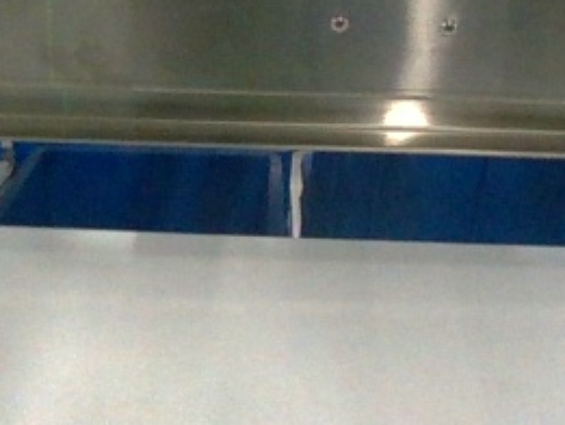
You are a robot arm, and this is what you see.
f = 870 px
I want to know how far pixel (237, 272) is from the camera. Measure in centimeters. Approximately 52.9 cm
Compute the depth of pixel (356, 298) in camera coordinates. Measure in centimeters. Approximately 51.5 cm
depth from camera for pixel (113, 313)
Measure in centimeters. Approximately 49.5 cm
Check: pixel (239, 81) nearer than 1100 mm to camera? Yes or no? Yes
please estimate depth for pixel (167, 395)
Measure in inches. Approximately 17.5 in
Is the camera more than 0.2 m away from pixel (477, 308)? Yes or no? Yes
